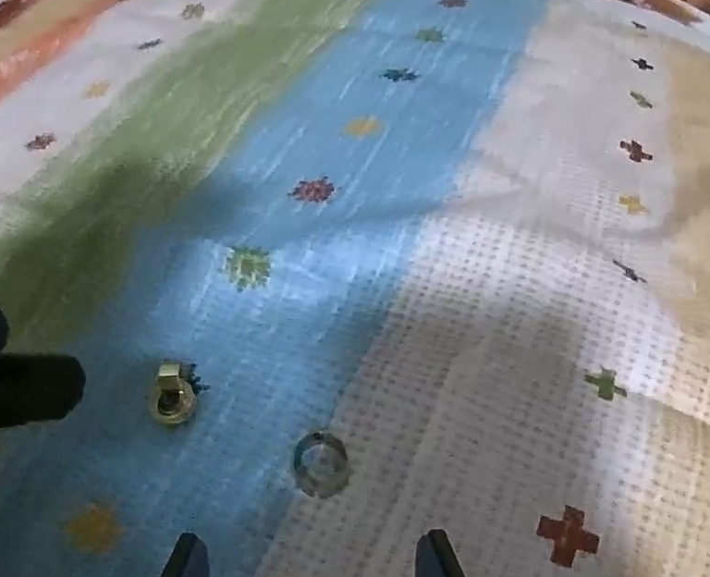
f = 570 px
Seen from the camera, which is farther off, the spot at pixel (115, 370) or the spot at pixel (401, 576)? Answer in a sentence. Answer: Of the spot at pixel (115, 370) and the spot at pixel (401, 576), the one farther from the camera is the spot at pixel (115, 370).
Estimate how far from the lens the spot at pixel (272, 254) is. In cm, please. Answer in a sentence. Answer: The depth of the spot at pixel (272, 254) is 23.0 centimeters.
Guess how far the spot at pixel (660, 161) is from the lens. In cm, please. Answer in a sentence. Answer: The spot at pixel (660, 161) has a depth from the camera of 27.7 centimeters.
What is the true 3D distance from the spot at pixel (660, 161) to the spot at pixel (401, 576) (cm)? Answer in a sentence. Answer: Between the spot at pixel (660, 161) and the spot at pixel (401, 576), the distance is 25.5 centimeters.
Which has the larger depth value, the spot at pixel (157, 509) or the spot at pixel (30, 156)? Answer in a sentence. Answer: In terms of distance to the camera, between the spot at pixel (157, 509) and the spot at pixel (30, 156) the larger belongs to the spot at pixel (30, 156).
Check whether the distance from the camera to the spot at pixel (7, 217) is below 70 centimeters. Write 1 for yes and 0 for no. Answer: 1
